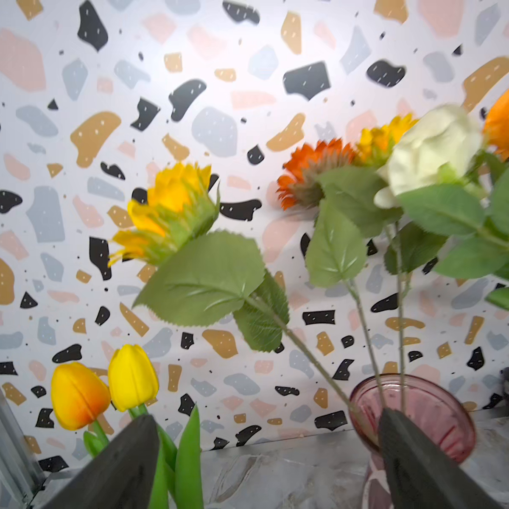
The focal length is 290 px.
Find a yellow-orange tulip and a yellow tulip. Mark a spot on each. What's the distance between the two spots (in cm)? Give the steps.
Yellow-orange tulip: pixel (79, 393), depth ≈ 19.4 cm
Yellow tulip: pixel (133, 377), depth ≈ 20.3 cm
Offset across the image ≈ 3.3 cm
Depth offset = 20.3 - 19.4 = 0.9 cm
Distance = √(offset across the image² + depth offset²) = √(3.3² + 0.9²) = 3.4 cm
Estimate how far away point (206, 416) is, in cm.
46.1
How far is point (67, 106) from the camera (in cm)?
32.1
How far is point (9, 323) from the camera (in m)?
0.380
